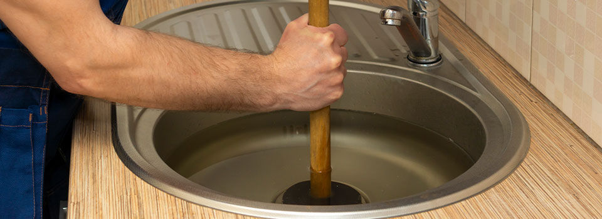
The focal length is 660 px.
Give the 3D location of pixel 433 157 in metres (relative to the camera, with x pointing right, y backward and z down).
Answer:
(0.24, -1.20, 0.09)

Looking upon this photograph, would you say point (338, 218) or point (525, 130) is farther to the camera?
point (525, 130)

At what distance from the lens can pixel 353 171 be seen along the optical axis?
1.22 metres

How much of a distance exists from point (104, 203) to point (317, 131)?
36 centimetres

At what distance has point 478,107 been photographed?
3.49 ft

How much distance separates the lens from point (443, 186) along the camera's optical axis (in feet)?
2.80

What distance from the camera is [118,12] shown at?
44.1 inches

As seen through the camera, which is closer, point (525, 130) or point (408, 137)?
point (525, 130)

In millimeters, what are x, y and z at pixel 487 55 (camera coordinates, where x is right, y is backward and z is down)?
(336, -1185, -98)

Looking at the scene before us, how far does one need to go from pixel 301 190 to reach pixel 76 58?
1.49 feet

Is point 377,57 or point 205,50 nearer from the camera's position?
point 205,50

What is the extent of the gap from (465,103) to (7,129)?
720 millimetres

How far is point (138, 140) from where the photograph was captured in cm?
103

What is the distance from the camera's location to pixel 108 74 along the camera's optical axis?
0.88m

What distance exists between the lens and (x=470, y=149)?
1127 mm

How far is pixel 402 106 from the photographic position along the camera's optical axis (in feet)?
4.11

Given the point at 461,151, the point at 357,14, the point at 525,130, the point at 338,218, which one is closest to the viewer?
the point at 338,218

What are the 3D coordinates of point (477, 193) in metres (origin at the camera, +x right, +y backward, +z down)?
(0.22, -0.82, 0.10)

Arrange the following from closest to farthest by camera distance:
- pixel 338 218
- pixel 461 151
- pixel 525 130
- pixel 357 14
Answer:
pixel 338 218 < pixel 525 130 < pixel 461 151 < pixel 357 14

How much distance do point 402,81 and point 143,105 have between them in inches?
19.4

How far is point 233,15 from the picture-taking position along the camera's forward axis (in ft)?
4.85

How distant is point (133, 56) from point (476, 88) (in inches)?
22.1

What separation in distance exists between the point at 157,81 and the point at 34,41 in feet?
0.56
